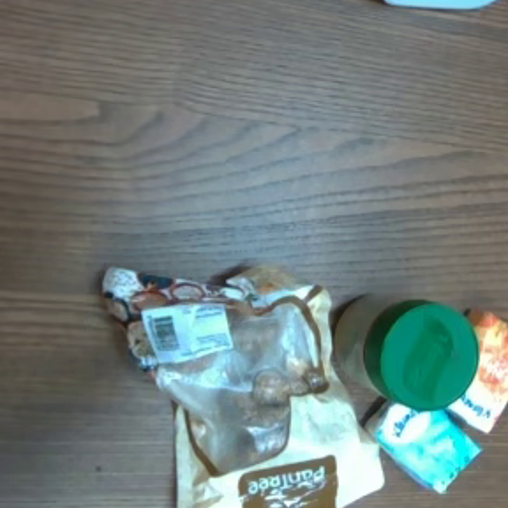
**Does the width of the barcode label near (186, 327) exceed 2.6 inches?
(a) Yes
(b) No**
b

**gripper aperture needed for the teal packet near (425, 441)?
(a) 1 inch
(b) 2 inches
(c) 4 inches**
b

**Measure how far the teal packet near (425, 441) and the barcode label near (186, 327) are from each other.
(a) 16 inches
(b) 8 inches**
b

